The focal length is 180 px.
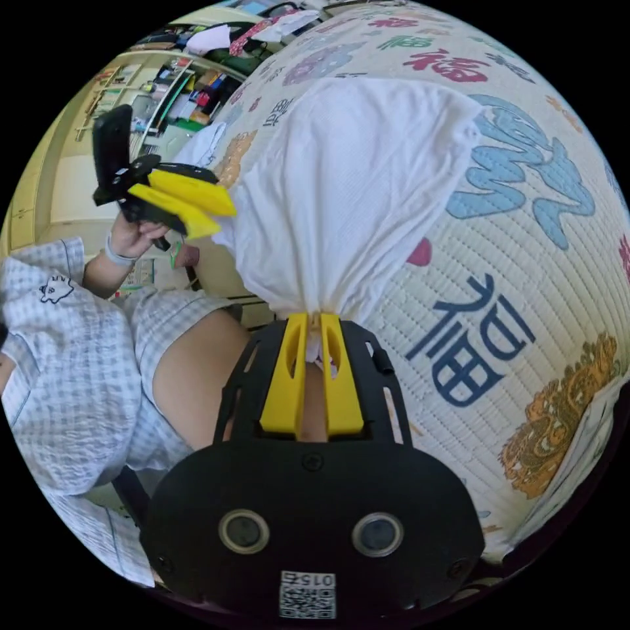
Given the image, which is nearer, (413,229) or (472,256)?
(472,256)

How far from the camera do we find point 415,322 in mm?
137

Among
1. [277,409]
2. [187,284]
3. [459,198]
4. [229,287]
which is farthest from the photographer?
[187,284]

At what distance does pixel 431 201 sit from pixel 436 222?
0.018m

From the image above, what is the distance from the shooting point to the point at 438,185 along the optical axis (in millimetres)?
106

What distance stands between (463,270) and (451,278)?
12 mm

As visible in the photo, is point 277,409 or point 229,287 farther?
point 229,287

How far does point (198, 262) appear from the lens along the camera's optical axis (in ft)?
5.696

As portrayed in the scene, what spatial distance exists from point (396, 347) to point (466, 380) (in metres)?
0.067

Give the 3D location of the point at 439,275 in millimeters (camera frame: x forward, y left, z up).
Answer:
(121, -95, 34)

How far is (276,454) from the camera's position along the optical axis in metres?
0.046

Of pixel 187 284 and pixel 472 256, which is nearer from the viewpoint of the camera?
pixel 472 256

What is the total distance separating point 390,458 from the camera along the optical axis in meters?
0.044

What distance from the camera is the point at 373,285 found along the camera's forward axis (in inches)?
5.76

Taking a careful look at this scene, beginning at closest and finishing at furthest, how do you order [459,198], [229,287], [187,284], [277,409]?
[277,409] → [459,198] → [229,287] → [187,284]

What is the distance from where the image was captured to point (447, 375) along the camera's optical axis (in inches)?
4.84

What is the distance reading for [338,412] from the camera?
0.063 meters

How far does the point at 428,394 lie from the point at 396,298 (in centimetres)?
8.7

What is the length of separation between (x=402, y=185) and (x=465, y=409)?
193mm

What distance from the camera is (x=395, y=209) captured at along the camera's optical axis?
0.126 m

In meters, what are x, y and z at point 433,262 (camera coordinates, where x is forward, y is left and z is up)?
(0.122, -0.091, 0.045)

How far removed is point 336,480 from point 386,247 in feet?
0.480

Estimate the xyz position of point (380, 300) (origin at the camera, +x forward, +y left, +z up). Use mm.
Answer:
(153, -56, 17)
